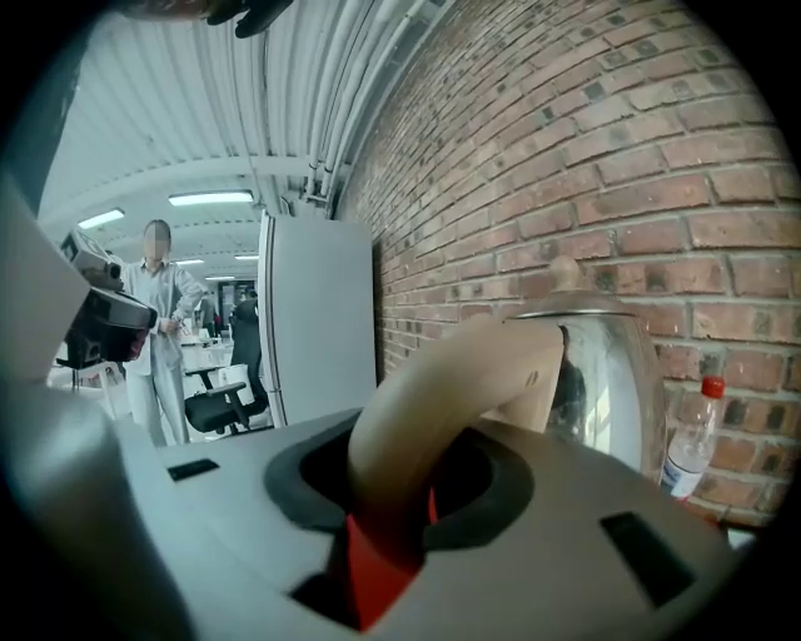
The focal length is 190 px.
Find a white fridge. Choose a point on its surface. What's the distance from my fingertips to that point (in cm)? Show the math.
Where the fingertips would meet: pixel (387, 406), depth ≈ 10.7 cm
White fridge: pixel (316, 266), depth ≈ 83.1 cm
Forward = object depth - fingertip depth = 83.1 - 10.7 = 72.4 cm
Right of the fingertips ≈ -38.5 cm
Down from the fingertips ≈ -29.2 cm
Distance = √(forward² + right² + down²) = √(72.4² + (-38.5)² + (-29.2)²) = 87.0 cm
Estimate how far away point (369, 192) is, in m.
1.166
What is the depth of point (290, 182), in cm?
209.3
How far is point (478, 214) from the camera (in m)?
0.423
